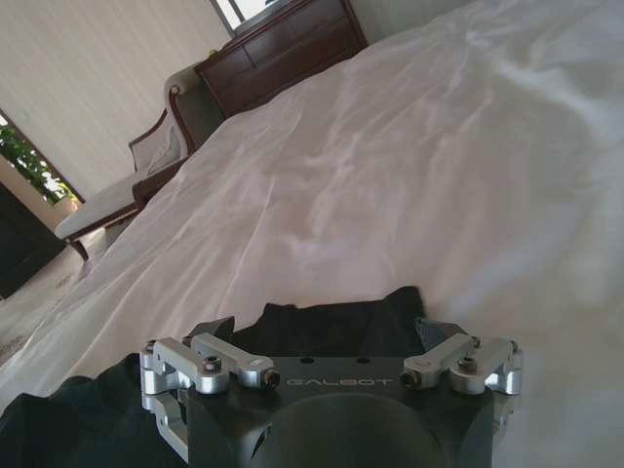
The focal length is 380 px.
How far off is the spot at <405, 310> from whoever took this picture? Tell me briefly.
Answer:
It's 28.3 centimetres away.
How distant is the spot at <405, 310> from the spot at <265, 315>? Tell me briefly.
Answer:
Approximately 13.2 centimetres.
Of the two, the spot at <584, 31> and the spot at <455, 291>, which is closest to the camera? Tell me briefly.
Answer:
The spot at <455, 291>, by the look of it.
Tell me which of the spot at <238, 109> and the spot at <102, 328> sits nearer to the lens. Tell me briefly.
Answer:
The spot at <102, 328>, it seems.
Where along the depth axis is the spot at <265, 315>, counting from the camera? Tell me briefly.
Answer:
The camera is 35.3 centimetres from the spot at <265, 315>.
